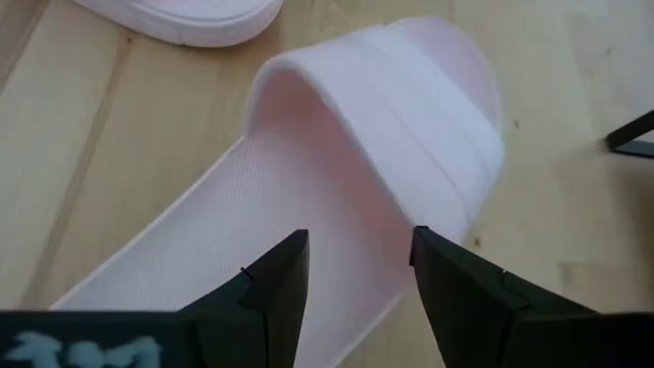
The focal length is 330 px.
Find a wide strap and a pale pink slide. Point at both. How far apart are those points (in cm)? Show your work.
Wide strap: pixel (429, 92), depth ≈ 13.1 cm
Pale pink slide: pixel (337, 153), depth ≈ 15.5 cm
Offset in the image plane ≈ 4.2 cm
Depth offset = 15.5 - 13.1 = 2.4 cm
Distance = sqrt(offset in the image plane^2 + depth offset^2) = sqrt(4.2^2 + 2.4^2) = 4.8 cm
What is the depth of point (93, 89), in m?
0.16
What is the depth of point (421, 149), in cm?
11.7
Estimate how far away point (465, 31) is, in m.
0.22
